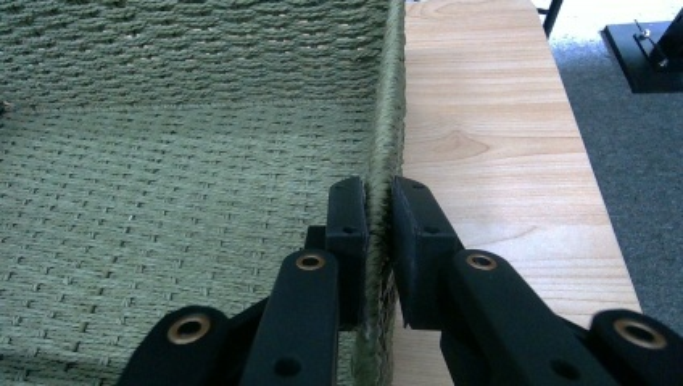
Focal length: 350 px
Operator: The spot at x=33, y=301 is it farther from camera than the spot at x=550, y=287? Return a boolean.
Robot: true
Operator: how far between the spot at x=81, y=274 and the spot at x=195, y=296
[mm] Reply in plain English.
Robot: It comes to 88 mm.
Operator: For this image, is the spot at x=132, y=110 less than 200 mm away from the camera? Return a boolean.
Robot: false
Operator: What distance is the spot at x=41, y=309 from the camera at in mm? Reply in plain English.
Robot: 222 mm.
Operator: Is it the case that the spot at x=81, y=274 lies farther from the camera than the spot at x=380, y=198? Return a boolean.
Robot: true
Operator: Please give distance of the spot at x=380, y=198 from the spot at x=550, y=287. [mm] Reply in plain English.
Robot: Somewhere around 146 mm.
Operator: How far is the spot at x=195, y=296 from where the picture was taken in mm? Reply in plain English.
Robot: The spot at x=195, y=296 sits about 211 mm away.
